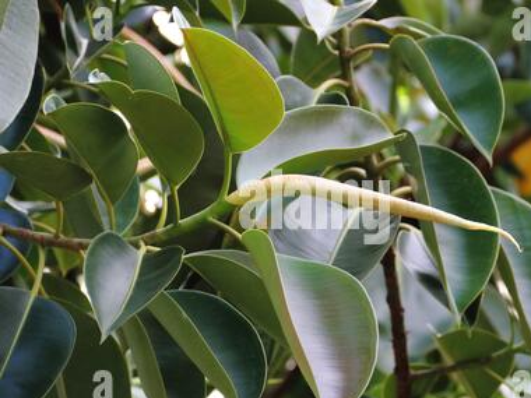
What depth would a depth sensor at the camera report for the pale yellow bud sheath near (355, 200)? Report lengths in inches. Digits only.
38.3
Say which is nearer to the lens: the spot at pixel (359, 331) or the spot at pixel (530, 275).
spot at pixel (359, 331)
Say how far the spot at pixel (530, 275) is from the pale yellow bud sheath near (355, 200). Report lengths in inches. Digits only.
11.1
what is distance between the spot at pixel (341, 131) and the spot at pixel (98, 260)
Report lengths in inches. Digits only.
7.4
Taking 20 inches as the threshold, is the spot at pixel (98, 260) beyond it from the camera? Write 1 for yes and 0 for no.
1
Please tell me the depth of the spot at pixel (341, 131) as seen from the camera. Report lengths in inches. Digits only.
43.3
